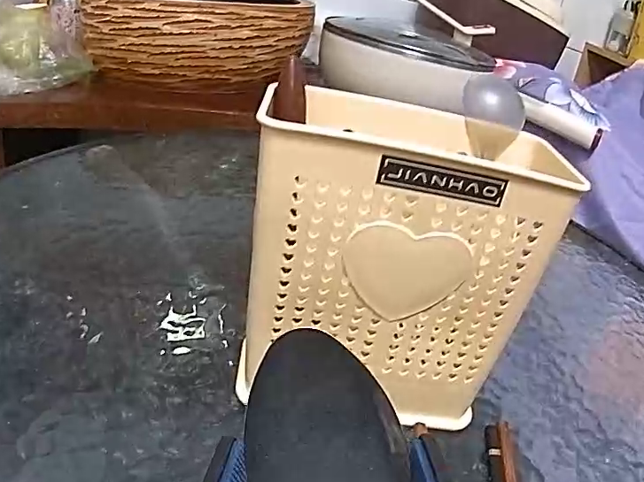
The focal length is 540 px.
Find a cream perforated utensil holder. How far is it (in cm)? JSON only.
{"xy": [404, 254], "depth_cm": 22.7}
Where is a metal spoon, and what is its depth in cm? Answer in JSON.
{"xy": [322, 448], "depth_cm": 11.4}
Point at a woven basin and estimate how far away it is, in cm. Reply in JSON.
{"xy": [195, 34], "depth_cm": 64.4}
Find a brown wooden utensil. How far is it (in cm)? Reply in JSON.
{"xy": [289, 91], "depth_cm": 23.9}
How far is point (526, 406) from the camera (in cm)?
32.6
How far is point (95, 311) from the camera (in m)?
0.325
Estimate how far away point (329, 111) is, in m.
0.253
